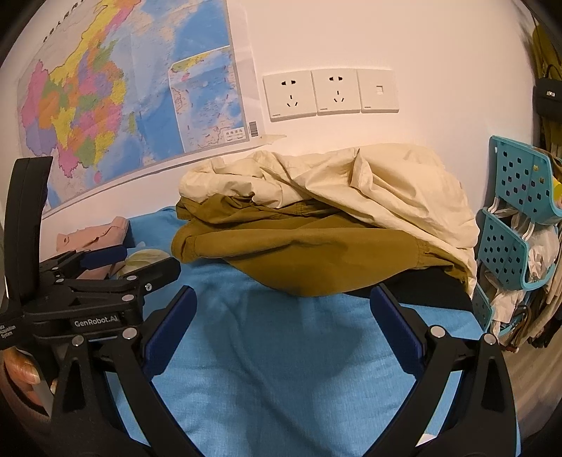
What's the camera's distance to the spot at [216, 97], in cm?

Around 37.7 cm

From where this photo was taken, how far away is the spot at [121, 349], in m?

Around 0.052 m

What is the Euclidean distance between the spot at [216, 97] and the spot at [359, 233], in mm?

Around 387 mm

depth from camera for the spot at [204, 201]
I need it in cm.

Around 31.1 cm

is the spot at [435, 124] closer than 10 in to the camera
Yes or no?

No

